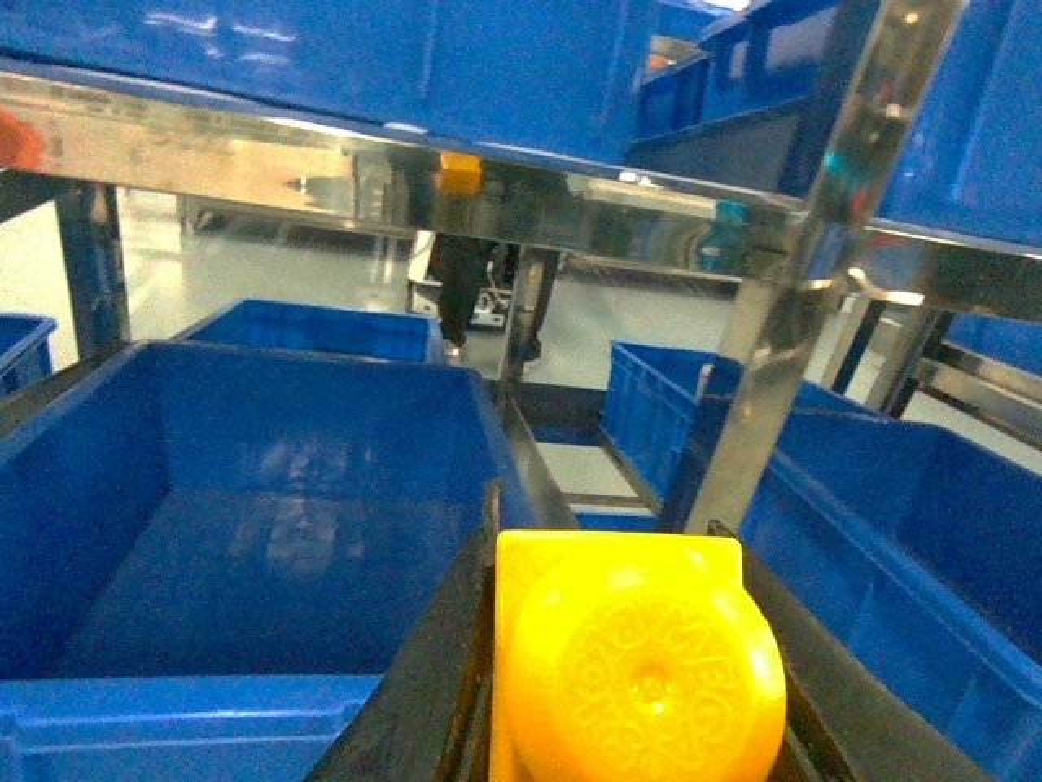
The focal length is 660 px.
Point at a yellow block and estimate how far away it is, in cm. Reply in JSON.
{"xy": [637, 668], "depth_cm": 6.5}
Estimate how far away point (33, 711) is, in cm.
25.1
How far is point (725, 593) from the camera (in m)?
0.067
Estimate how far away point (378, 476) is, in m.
0.759
